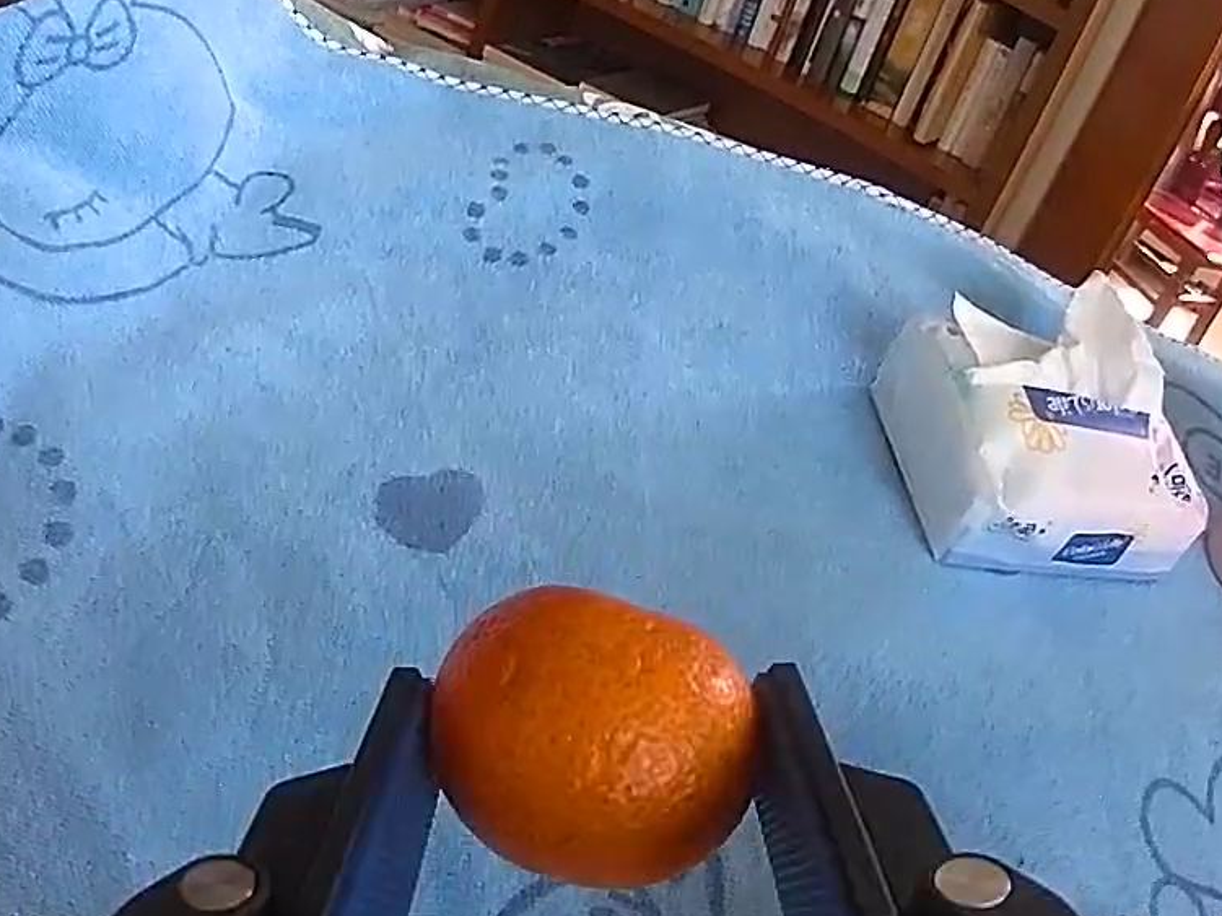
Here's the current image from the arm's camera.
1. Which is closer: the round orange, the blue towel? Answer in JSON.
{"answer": "round orange"}
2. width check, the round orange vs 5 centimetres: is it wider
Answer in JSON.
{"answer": false}
